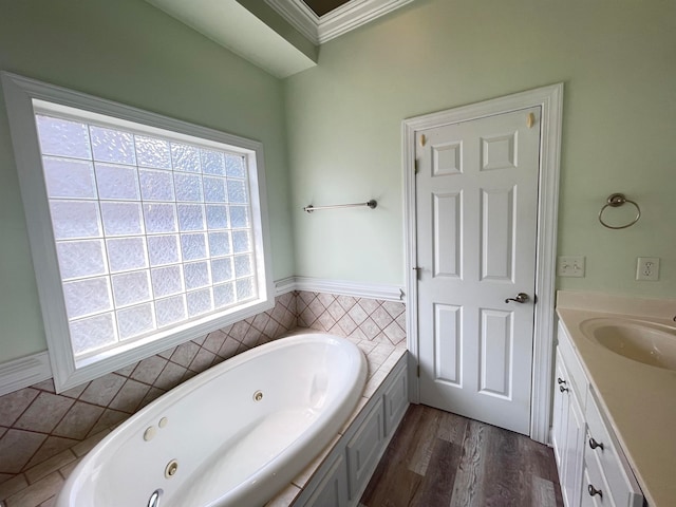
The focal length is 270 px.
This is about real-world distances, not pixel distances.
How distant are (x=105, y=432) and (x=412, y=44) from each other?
2814 millimetres

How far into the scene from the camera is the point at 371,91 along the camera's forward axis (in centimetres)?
193

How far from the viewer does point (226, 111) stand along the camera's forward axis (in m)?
1.89

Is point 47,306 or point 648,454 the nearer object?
point 648,454

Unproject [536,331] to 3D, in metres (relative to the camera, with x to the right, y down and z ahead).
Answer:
(1.18, 0.46, 1.59)

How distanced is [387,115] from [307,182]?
2.68 ft

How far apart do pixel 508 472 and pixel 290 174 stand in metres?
2.51

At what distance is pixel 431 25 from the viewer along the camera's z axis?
5.49 ft

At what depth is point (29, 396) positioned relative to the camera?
3.74ft

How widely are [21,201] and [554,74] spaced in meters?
2.60

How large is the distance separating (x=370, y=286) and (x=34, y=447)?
192 cm

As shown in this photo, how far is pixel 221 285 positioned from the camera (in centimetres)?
202

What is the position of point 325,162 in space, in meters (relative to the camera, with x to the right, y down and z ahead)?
(-0.10, -0.75, 2.19)

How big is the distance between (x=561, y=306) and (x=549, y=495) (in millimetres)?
953

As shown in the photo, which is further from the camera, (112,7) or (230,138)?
(230,138)

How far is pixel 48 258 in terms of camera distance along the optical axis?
1188 mm

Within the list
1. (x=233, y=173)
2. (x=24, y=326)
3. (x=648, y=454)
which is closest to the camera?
(x=648, y=454)

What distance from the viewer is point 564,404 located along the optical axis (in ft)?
4.17

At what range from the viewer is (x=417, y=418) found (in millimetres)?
1910

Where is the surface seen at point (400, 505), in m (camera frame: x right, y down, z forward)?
(0.32, 1.27, 1.35)

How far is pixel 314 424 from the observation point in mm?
1202

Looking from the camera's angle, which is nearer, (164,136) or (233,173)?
(164,136)

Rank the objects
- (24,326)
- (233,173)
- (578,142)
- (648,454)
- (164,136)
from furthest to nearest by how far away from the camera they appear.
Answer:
(233,173) > (164,136) > (578,142) > (24,326) > (648,454)
